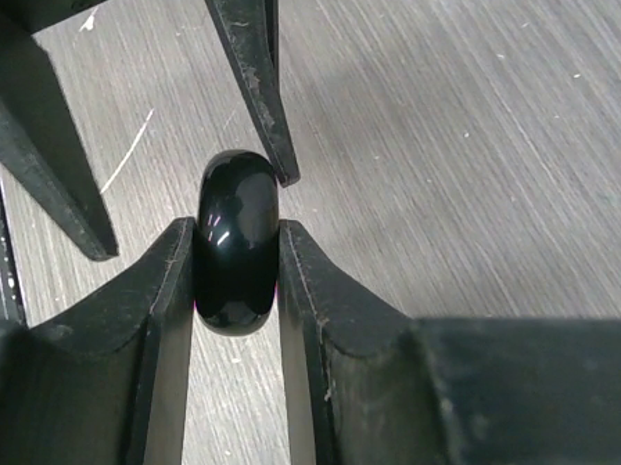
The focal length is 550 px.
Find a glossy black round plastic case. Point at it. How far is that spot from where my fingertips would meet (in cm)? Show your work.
Where the fingertips would meet: at (236, 230), depth ≈ 14.9 cm
Glossy black round plastic case: at (239, 215), depth ≈ 12.8 cm
Forward = object depth - fingertip depth = 12.8 - 14.9 = -2.1 cm
Right of the fingertips ≈ 0.1 cm
Down from the fingertips ≈ -0.6 cm
Straight-line distance = √(forward² + right² + down²) = √((-2.1)² + 0.1² + (-0.6)²) = 2.2 cm
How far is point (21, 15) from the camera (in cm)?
16.1
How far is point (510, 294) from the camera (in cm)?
28.8
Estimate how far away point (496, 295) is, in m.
0.290
